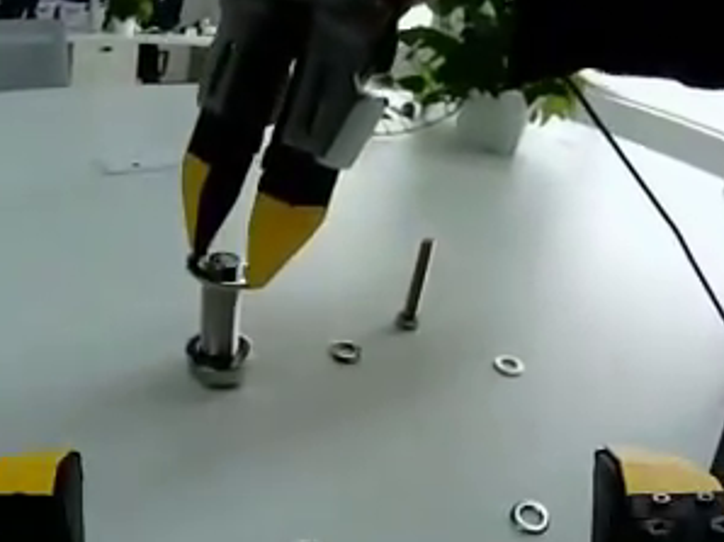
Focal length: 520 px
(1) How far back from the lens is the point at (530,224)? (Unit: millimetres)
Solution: ~576 mm
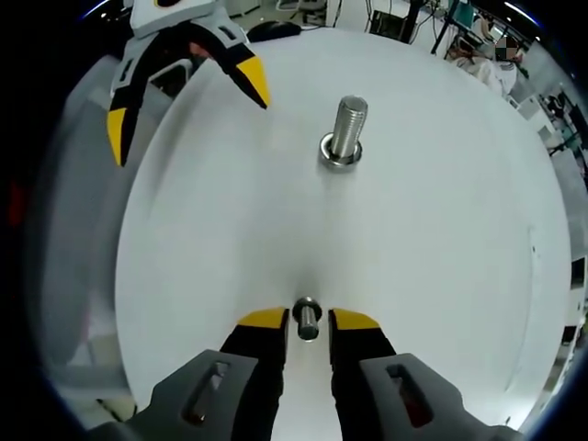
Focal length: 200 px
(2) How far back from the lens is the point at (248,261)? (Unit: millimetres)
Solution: ~141 mm
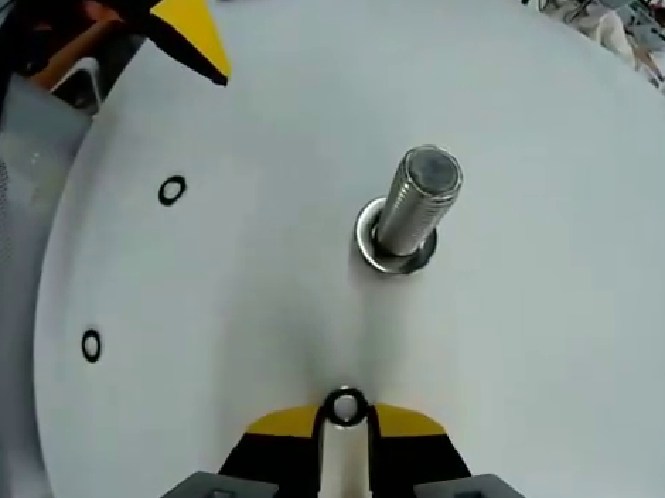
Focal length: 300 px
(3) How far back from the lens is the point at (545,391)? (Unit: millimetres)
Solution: ~113 mm
